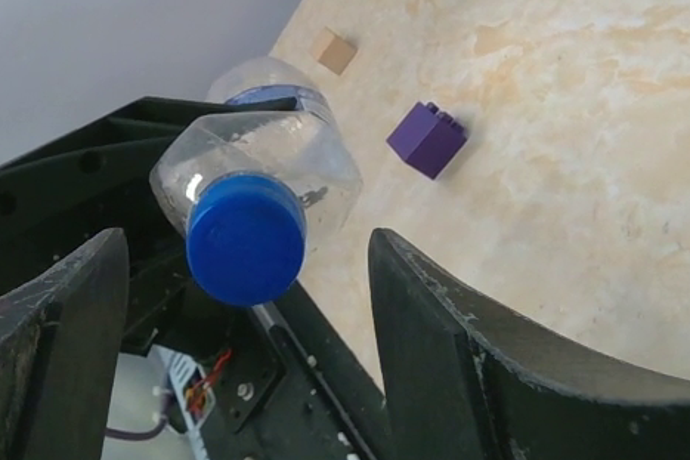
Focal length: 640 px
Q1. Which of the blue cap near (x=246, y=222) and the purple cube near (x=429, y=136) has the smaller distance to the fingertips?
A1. the blue cap

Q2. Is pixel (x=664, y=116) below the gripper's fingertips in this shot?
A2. no

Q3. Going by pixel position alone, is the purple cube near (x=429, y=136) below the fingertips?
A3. no

